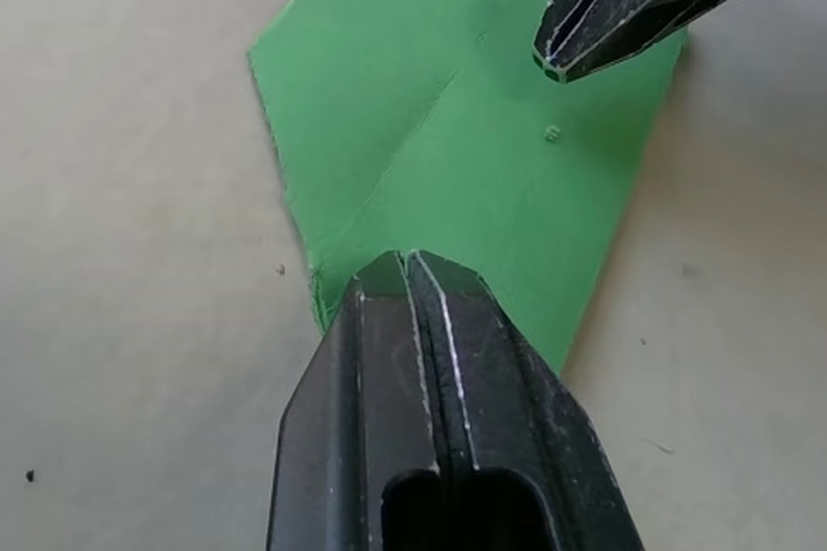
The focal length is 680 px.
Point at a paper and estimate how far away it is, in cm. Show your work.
Location: (424, 136)
Edges: (251, 60), (628, 194)
Size in pixels = √((628 - 251)² + (194 - 60)²) = 400 px
Real size ≈ 7.1 cm
Distance from the camera = focal length · real size / size in pixels = 680 · 7.1 / 400 = 12.1 cm
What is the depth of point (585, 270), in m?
0.113
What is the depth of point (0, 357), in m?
0.086
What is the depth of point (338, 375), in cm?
6.9
